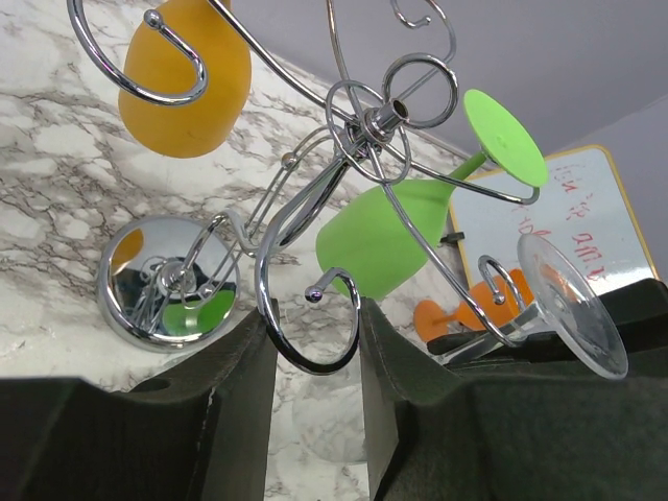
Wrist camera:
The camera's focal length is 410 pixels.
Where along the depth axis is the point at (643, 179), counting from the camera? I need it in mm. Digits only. 760
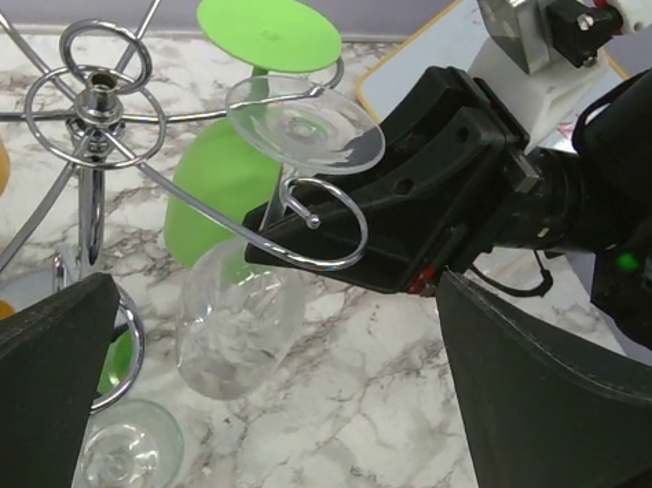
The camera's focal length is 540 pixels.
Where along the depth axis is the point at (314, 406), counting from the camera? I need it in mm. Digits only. 550
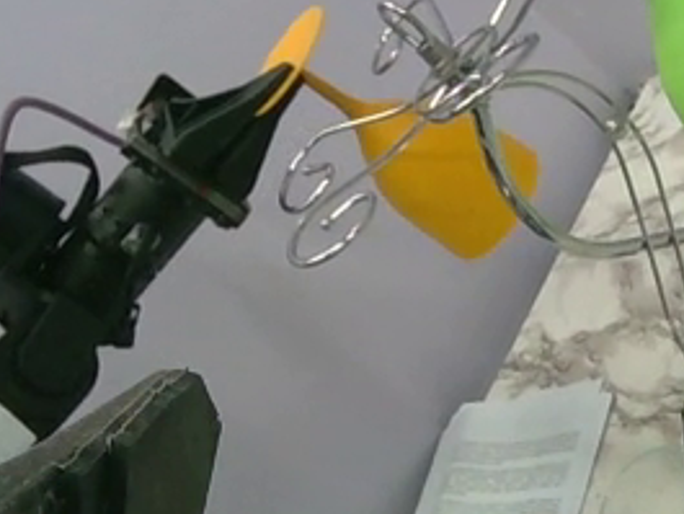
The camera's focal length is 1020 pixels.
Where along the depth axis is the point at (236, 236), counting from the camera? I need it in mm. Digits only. 909
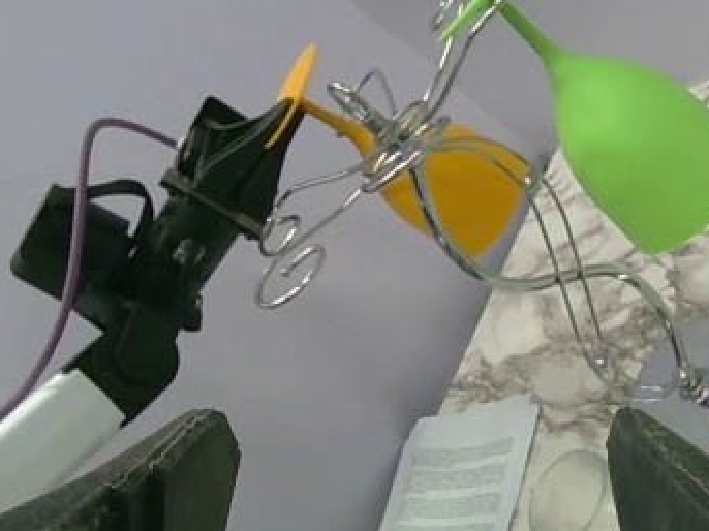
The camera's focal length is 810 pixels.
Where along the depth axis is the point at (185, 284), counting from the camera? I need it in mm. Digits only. 607
